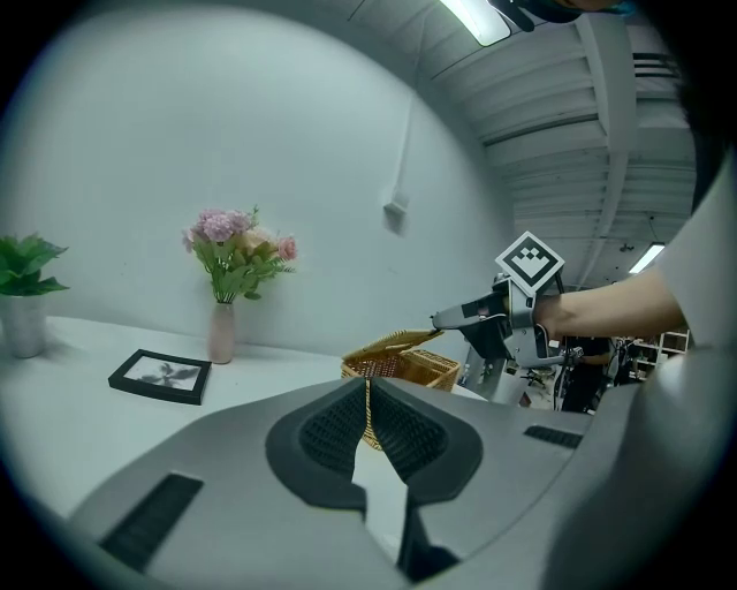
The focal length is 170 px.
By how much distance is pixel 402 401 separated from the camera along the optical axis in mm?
78

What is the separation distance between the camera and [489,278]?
4.508 ft

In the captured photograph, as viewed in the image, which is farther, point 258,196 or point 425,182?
point 425,182

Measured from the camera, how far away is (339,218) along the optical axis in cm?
55.6

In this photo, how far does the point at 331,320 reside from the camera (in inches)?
22.65

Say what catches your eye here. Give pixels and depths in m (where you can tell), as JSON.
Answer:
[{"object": "box", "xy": [409, 370], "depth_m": 0.457}, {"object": "lid", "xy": [394, 345]}]

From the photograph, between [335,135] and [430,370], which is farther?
[335,135]

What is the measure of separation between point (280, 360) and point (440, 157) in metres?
1.288

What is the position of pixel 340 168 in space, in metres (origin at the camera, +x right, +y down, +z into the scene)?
(-0.097, -0.438, 0.535)

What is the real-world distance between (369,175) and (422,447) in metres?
0.753

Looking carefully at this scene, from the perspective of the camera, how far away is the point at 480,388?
1.302 meters

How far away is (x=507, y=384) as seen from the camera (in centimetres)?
166.1

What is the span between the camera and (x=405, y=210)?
664 millimetres

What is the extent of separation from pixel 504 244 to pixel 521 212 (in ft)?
4.581

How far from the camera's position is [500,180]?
1565mm

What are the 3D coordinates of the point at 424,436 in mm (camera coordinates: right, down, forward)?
(25, 63, 61)

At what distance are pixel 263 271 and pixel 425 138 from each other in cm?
109.3

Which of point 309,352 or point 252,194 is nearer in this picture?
point 252,194
